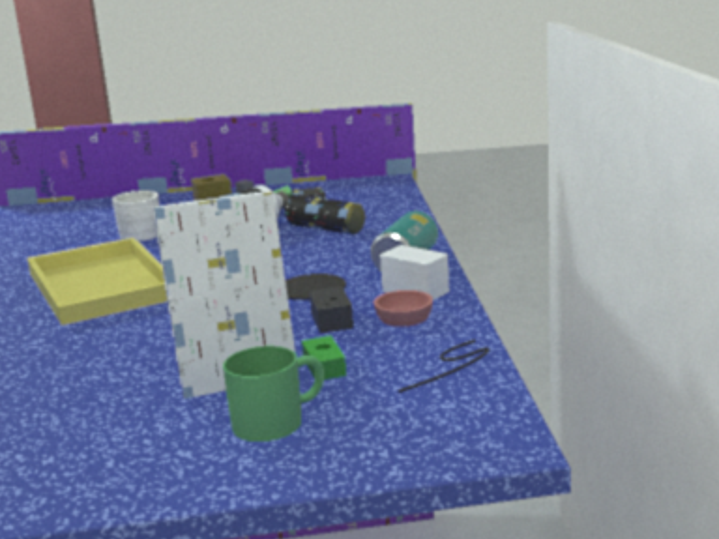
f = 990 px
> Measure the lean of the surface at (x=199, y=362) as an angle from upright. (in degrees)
12°
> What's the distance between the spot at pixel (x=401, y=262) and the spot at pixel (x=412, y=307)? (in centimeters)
7 cm
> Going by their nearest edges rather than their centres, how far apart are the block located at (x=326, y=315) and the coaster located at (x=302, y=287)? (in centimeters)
5 cm
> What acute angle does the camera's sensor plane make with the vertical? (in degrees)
20°
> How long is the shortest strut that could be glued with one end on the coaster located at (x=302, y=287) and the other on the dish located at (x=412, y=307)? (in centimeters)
10 cm
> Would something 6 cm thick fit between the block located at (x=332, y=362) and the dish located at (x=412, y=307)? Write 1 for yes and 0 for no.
1
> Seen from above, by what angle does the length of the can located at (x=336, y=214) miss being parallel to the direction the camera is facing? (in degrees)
53°
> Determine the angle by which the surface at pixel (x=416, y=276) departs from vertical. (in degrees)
0°
